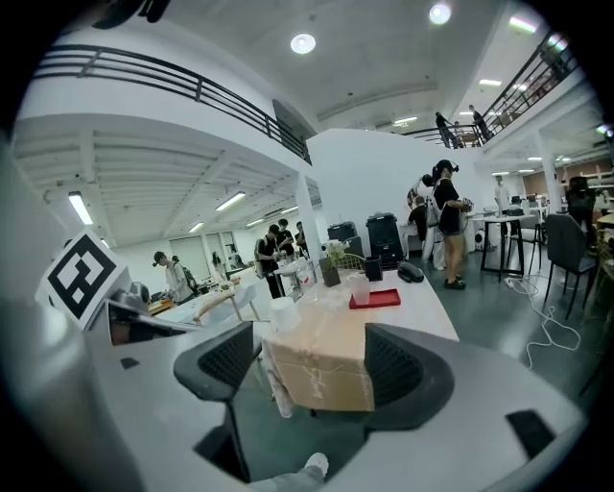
The range from the camera to the surface at column 210, row 246 is 4.7 m.
Relative to the camera, the cup at column 359, row 288 sits at a depth of 0.5 m.
The surface at column 191, row 248 is at a depth of 4.5 m.
In this image, the depth of the surface at column 243, row 247 is roughly 5.0 m.
A straight line from the surface at column 390, row 258 to the cup at column 359, row 288 would be 2.4 m long.
Measured from the camera, the farther of the surface at column 390, row 258 and the surface at column 418, row 281 is the surface at column 390, row 258.
Of the pair the surface at column 424, row 269 and the surface at column 373, row 360, the one farther out is the surface at column 424, row 269.
